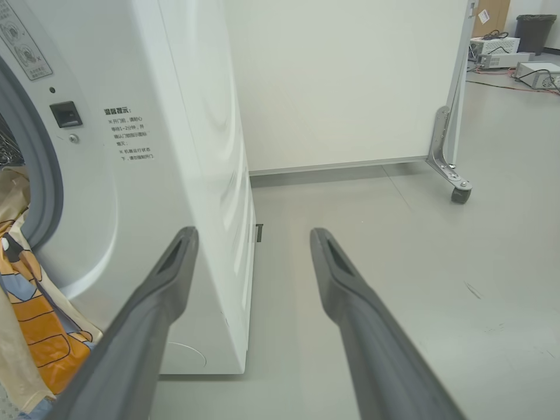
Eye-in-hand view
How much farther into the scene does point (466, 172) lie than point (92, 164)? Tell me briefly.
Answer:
Around 698 mm deeper.
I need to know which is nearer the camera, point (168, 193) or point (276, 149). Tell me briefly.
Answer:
Point (168, 193), I think.
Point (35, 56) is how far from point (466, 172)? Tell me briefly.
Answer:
The distance is about 1061 mm.
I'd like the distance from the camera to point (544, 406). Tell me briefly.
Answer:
The depth is 413 mm.
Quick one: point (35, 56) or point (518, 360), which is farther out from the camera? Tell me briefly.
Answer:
It's point (518, 360).
